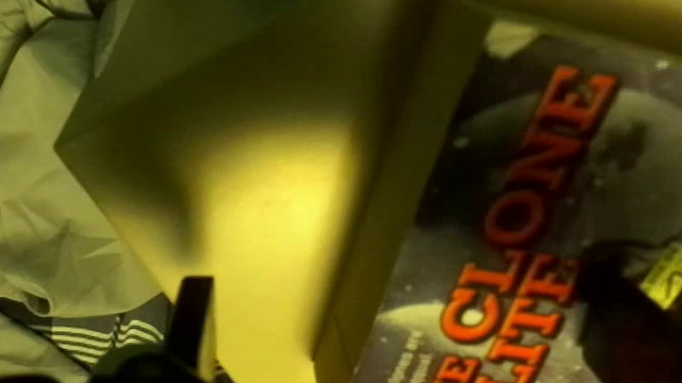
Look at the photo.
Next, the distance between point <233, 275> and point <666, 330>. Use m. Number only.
0.101
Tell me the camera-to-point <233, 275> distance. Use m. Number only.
0.183
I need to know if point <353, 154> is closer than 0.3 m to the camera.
Yes
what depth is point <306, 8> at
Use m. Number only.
0.154
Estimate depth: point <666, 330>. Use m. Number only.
0.138
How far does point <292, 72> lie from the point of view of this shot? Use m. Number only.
0.160
